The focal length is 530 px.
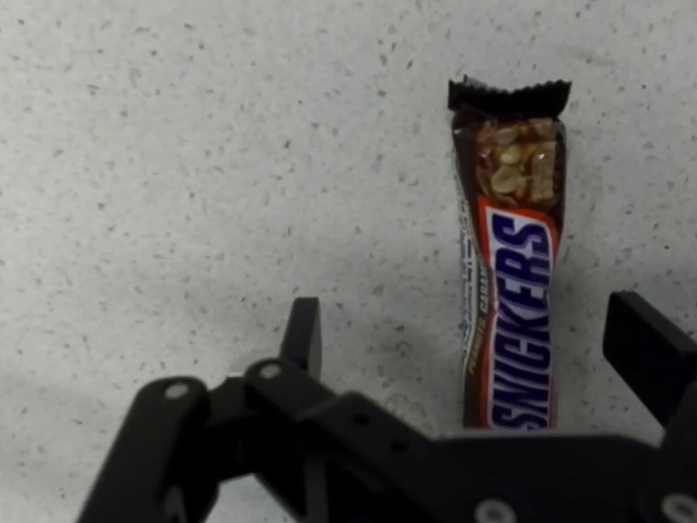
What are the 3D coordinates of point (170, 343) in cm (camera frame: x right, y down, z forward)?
(-6.5, 3.0, 19.7)

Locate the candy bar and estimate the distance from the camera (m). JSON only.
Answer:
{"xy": [514, 290], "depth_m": 0.153}

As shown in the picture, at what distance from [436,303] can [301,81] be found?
86 mm

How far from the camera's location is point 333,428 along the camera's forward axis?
3.47 inches

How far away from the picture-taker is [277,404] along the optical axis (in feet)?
0.333

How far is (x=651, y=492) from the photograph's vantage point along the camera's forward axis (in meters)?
0.071

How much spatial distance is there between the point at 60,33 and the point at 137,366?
116mm

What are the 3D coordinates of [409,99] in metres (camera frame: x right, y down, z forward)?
(0.019, -0.051, 0.166)

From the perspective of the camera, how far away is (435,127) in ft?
0.549

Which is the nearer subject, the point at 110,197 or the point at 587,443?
the point at 587,443

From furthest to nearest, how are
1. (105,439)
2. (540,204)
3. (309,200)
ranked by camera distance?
(105,439)
(309,200)
(540,204)

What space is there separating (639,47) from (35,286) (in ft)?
0.709

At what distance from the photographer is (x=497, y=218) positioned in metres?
0.150

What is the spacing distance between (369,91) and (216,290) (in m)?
0.086

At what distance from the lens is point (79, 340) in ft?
0.654

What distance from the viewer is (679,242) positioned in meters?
0.171

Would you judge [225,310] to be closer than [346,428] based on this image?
No

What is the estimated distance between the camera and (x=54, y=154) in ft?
0.591
